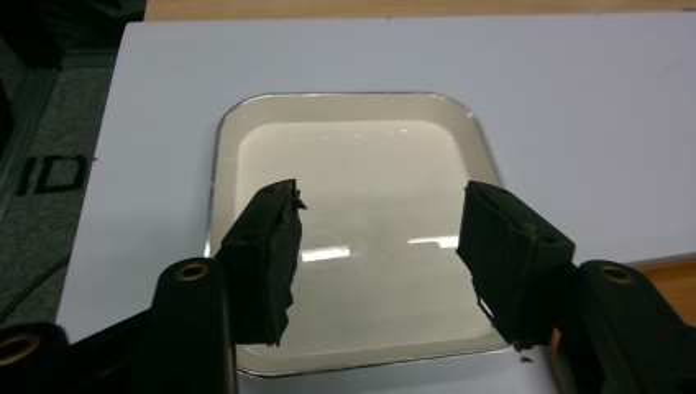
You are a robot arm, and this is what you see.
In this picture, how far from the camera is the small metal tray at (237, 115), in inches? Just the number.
8.2
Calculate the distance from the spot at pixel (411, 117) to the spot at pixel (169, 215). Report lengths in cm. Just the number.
15.5
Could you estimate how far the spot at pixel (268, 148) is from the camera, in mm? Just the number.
210
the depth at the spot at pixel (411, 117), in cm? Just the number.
23.1
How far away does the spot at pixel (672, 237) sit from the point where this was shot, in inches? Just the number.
7.9
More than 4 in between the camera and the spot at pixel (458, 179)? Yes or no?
yes
